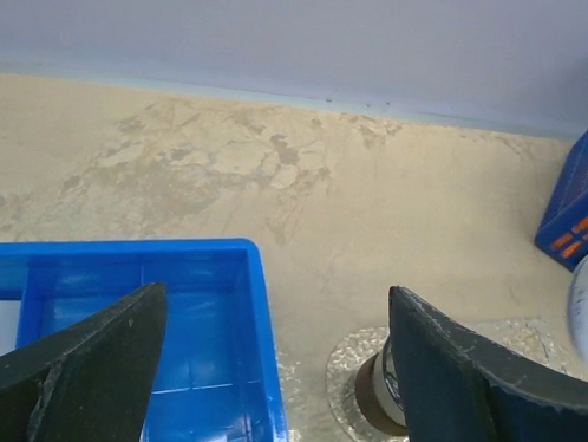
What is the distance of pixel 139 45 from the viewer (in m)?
0.545

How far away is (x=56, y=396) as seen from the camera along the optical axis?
0.264 feet

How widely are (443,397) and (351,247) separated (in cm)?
41.3

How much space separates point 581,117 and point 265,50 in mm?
522

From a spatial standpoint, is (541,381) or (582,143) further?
(582,143)

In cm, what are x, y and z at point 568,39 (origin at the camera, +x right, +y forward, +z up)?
(36.3, 59.5, 23.9)

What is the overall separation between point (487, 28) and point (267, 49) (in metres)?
0.277

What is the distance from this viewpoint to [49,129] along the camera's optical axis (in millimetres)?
487

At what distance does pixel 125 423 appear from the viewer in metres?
0.113

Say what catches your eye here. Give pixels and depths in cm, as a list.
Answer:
- blue bin (210,382): 39.3 cm

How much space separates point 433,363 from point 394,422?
267mm

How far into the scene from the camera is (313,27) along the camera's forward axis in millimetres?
547

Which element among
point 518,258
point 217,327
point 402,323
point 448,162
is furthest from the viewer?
point 448,162

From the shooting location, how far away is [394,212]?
54.7 cm

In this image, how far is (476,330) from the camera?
0.489 metres

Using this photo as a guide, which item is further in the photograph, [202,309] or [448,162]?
[448,162]

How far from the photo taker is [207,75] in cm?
58.4

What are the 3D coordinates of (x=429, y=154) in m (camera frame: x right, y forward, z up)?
(0.182, 0.616, 0.090)
